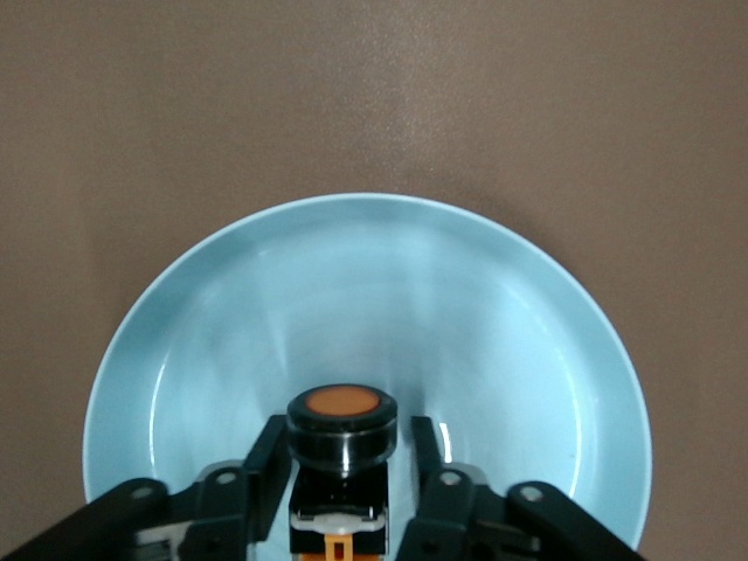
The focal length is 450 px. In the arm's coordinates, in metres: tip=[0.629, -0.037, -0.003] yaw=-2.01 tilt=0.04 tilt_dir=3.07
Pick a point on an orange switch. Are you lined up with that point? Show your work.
Orange switch: at (341, 469)
Going straight down, the gripper lands at: (349, 456)
Gap right in the picture ≈ 0.000 m
Gap up in the picture ≈ 0.016 m, ignoring height (the point only appears below the landing spot because of the viewpoint)
Picture right, in the arm's axes = (cos(yaw), sin(yaw)) = (cos(-2.01), sin(-2.01)) = (-0.425, -0.905)
Picture up, in the arm's axes = (-sin(yaw), cos(yaw)) = (0.905, -0.425)
Move = gap right · picture right + gap up · picture up = 0.000 · (-0.425, -0.905) + 0.016 · (0.905, -0.425) = (0.014, -0.007) m
Target = tip + move = (0.629, -0.037) + (0.014, -0.007) = (0.643, -0.044) m
Distance to move = √(0.014² + (-0.007)²) = 0.016 m
Lined up (within 0.02 m)? 0.016 < 0.02, so yes
